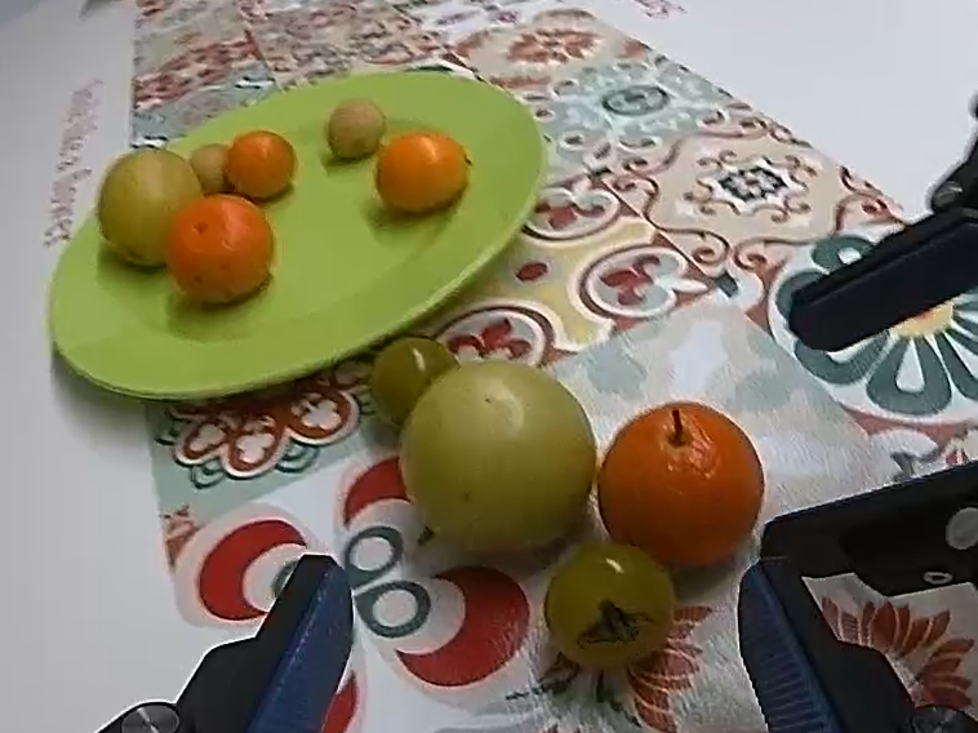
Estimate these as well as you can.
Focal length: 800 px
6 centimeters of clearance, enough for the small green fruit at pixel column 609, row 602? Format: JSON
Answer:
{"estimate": true}
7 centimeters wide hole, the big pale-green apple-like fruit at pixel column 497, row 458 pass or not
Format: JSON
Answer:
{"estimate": true}
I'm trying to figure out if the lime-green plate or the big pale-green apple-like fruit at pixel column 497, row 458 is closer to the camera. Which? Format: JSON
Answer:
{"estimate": "big pale-green apple-like fruit"}
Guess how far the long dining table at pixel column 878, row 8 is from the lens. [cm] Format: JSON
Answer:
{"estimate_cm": 42.9}
